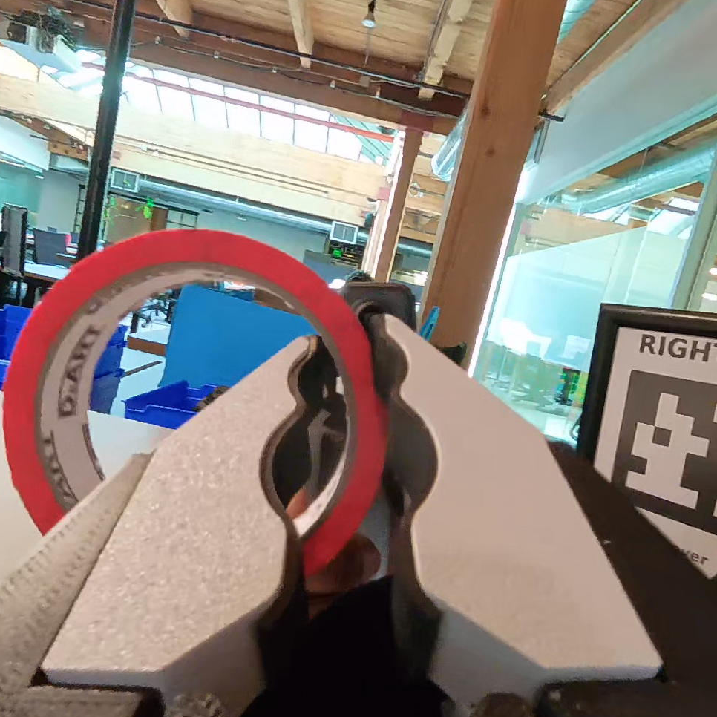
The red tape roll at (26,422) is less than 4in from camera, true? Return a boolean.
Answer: false
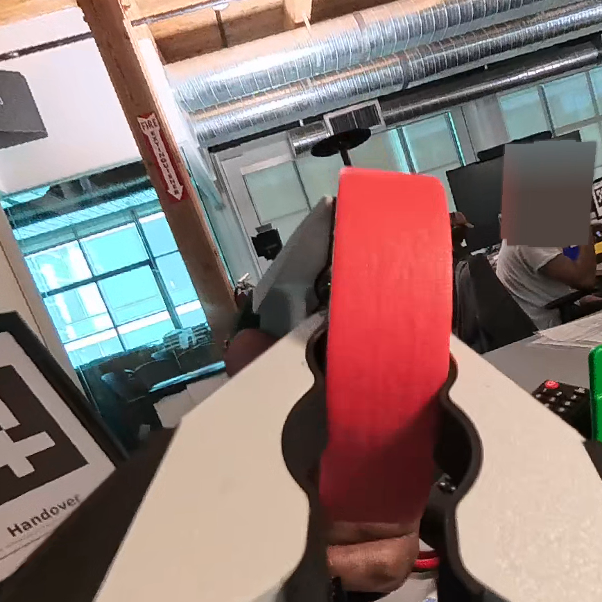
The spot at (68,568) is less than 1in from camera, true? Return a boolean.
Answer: false
